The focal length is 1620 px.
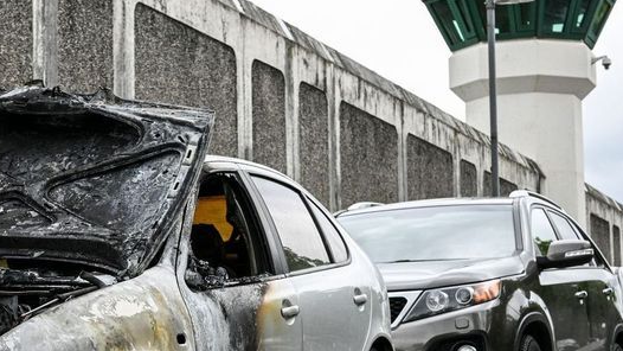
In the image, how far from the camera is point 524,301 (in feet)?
36.2

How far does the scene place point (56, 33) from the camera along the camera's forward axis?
1810 centimetres

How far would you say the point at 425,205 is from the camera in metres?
12.1

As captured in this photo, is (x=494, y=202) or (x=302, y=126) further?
(x=302, y=126)

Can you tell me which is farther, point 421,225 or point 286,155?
point 286,155

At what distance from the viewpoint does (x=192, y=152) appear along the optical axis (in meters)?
7.12

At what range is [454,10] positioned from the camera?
53.3 m

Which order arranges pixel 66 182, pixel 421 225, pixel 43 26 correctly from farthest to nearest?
pixel 43 26 → pixel 421 225 → pixel 66 182

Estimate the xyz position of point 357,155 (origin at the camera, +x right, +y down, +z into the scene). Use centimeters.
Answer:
(85, -36, 3066)

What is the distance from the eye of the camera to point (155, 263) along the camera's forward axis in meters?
6.48

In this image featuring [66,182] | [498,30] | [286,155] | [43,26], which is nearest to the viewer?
[66,182]

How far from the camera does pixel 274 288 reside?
745 centimetres

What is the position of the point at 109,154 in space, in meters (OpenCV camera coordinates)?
(-0.89, -0.09, 7.09)

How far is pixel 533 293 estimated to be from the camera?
1126 centimetres

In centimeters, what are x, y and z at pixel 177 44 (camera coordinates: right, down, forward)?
(-182, -178, 2198)

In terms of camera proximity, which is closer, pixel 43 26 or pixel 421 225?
pixel 421 225

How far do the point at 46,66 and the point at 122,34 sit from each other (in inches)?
87.1

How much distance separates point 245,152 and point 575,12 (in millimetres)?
30004

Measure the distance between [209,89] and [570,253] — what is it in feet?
40.9

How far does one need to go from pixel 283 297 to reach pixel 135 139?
1.03 m

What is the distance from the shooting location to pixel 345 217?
12.2 metres

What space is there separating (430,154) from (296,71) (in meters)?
9.94

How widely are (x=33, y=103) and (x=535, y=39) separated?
46.3m
